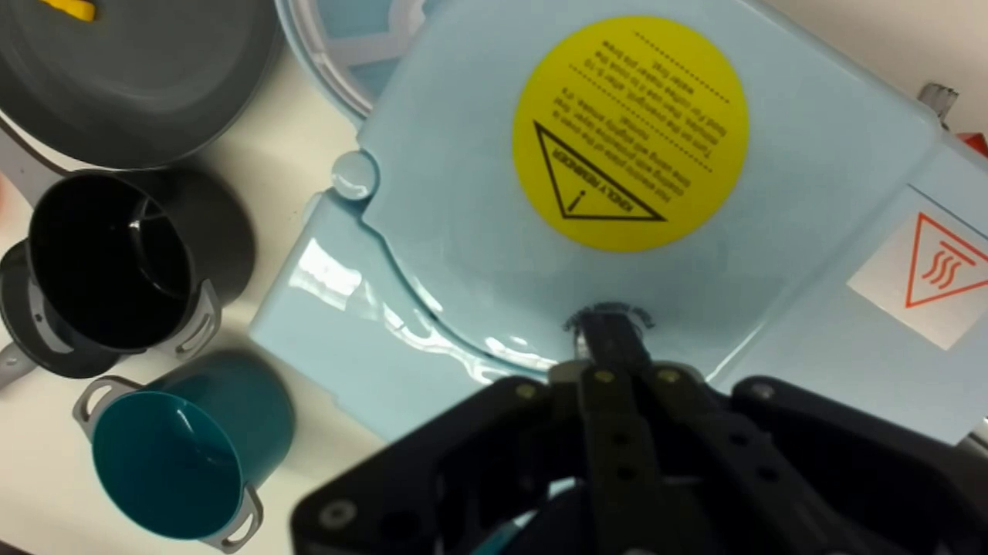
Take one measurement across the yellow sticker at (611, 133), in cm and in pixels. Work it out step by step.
Actual span ~ 6.5 cm
Edges: (512, 133), (748, 133)
Apparent span = 748 - 512 = 236 px
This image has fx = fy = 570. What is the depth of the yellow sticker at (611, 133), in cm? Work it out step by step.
Distance = focal length * actual span / apparent span = 570 * 6.5 / 236 = 15.7 cm
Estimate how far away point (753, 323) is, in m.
0.17
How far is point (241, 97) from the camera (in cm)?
36.4
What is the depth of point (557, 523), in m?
0.09
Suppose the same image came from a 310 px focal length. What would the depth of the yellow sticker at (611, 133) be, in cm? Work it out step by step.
Distance = focal length * actual span / apparent span = 310 * 6.5 / 236 = 8.5 cm
